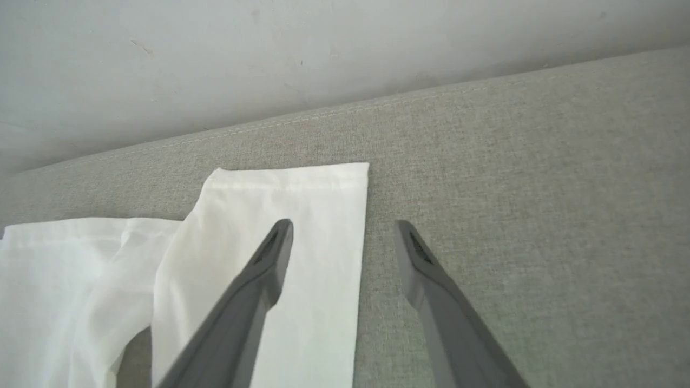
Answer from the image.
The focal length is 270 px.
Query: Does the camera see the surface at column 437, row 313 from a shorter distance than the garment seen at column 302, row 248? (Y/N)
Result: Y
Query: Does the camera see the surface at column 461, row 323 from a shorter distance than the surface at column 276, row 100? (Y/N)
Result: Y
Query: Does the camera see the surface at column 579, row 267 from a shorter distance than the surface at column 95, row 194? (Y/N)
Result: Y
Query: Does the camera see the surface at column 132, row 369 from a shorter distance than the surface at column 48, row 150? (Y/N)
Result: Y
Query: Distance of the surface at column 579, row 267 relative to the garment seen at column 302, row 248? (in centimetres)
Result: 14.3 centimetres
